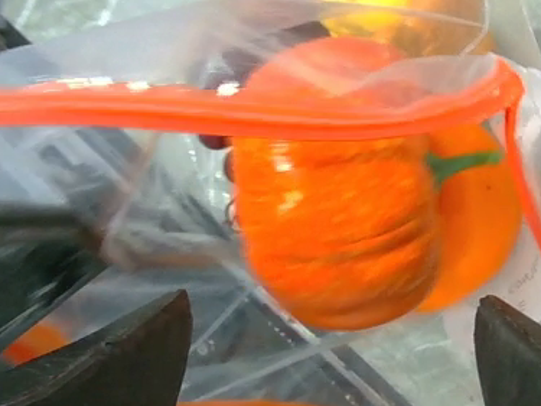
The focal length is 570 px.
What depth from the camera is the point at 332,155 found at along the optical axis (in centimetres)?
13.1

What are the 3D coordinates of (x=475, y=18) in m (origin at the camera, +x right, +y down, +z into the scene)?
(0.095, -0.086, 0.258)

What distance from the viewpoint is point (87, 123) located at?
0.376 feet

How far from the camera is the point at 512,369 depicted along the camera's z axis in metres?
0.11

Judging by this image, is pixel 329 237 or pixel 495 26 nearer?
pixel 329 237

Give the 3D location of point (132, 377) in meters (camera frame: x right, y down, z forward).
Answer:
(-0.027, 0.034, 0.114)

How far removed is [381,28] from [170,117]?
5.88 inches

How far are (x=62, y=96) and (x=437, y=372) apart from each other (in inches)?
10.17

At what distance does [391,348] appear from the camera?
0.32 m

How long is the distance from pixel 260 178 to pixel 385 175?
3.0cm

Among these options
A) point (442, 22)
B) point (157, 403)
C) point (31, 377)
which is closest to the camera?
point (31, 377)

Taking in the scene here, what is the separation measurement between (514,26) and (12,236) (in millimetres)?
227

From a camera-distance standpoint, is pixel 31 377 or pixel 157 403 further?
pixel 157 403

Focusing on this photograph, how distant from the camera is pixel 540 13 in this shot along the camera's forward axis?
0.24m

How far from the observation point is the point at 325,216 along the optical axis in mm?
136

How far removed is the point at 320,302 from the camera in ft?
0.47

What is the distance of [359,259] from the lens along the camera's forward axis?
0.452 ft

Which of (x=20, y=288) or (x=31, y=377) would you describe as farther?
(x=20, y=288)

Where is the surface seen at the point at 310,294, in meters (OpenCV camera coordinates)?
(0.010, 0.023, 0.144)

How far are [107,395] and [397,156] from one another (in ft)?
0.26

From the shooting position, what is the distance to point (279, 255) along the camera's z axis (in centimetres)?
14.2

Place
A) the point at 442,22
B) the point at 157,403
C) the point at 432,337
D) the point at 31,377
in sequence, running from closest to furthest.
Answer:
the point at 31,377 → the point at 157,403 → the point at 442,22 → the point at 432,337

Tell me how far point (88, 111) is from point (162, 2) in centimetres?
31.7
